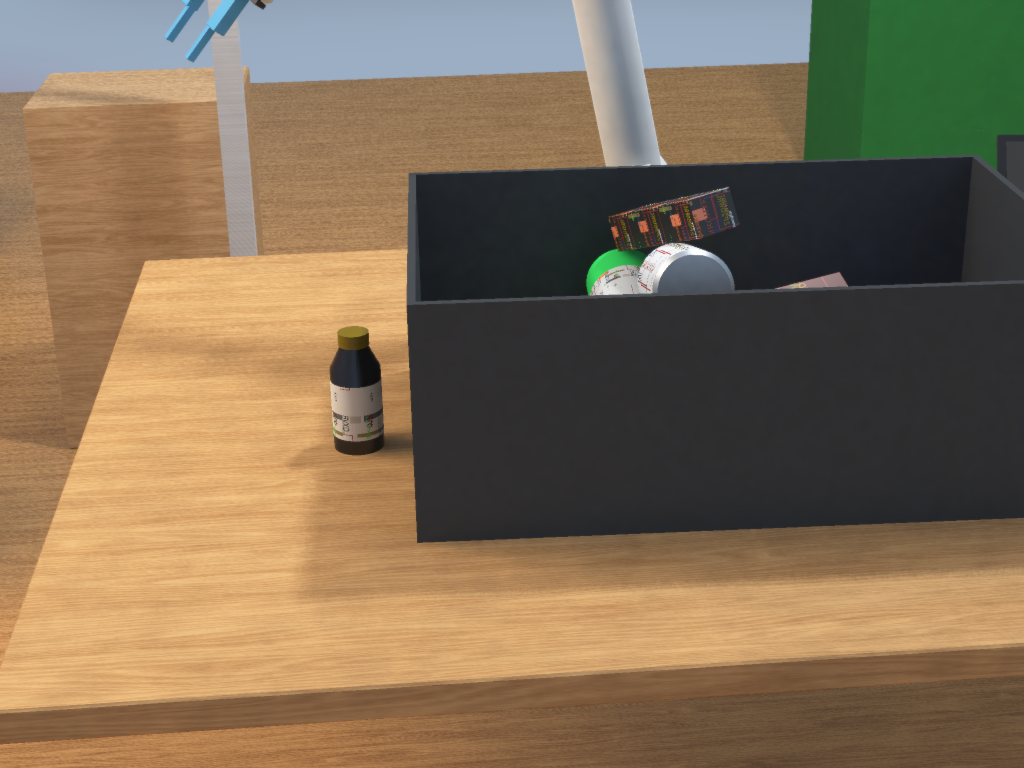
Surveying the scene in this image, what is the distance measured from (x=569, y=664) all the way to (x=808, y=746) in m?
1.042

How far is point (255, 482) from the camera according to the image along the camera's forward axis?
1548mm

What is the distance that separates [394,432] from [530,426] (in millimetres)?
285

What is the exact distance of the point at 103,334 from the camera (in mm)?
3016

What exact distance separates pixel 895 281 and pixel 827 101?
9.274ft

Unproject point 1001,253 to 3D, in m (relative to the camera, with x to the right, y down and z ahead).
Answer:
(0.492, -0.131, 1.656)

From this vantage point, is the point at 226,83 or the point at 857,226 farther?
the point at 226,83

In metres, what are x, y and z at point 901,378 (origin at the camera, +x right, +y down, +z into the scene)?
(0.330, -0.005, 1.396)

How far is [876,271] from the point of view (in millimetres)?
1777

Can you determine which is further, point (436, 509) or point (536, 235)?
point (536, 235)

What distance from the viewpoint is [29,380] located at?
3.416 metres

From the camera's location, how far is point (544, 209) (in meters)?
1.730

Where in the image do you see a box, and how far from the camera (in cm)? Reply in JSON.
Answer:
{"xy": [675, 220], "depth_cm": 155.5}

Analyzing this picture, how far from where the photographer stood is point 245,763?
2.180 metres

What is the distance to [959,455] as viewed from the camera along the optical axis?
1427 mm

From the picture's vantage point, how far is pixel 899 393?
1.401m

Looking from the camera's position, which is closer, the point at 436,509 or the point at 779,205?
the point at 436,509

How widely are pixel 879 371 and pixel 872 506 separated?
12.8 cm
